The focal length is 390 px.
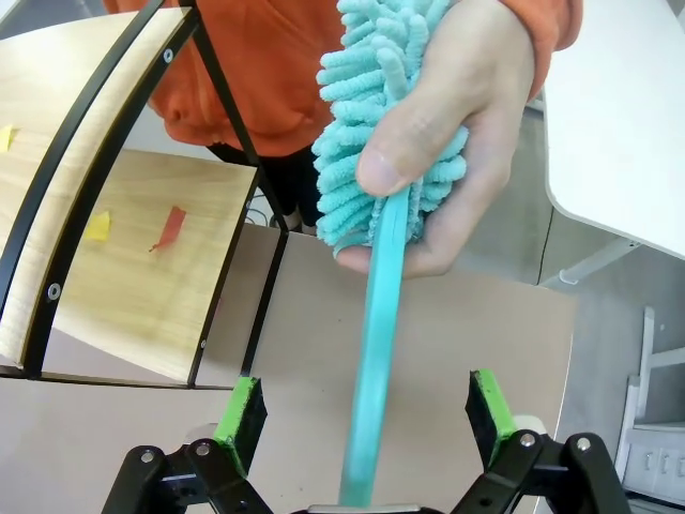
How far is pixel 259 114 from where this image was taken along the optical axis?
0.57 meters

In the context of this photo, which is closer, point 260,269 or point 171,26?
point 171,26

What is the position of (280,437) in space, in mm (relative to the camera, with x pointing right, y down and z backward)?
(-70, 203, -421)

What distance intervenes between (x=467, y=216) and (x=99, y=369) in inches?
20.19

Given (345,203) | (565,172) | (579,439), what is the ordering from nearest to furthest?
(579,439) < (345,203) < (565,172)

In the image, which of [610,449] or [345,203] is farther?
[610,449]

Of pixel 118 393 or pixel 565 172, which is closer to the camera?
pixel 118 393

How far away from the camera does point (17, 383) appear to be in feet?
1.44

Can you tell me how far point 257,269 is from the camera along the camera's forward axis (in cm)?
48.1

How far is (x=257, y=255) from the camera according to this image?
486 mm

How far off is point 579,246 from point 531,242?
0.24 meters

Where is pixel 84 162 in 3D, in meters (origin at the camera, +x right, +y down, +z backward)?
(-0.113, -0.045, -0.140)

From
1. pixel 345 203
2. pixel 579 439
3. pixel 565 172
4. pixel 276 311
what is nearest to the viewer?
pixel 579 439

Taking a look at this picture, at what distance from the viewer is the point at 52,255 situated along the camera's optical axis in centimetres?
12.9

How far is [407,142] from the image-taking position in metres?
0.12

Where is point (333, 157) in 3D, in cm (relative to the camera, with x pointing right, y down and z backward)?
(-0.3, -4.2, -14.9)

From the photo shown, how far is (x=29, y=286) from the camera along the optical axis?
0.395 ft

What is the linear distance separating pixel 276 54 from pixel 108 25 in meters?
0.35

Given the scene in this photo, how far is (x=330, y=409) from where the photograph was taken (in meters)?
0.43

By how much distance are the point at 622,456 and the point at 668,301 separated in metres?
0.71

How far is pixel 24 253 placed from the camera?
0.12m

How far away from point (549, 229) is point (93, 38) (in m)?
1.61

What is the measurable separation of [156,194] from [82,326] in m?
0.14
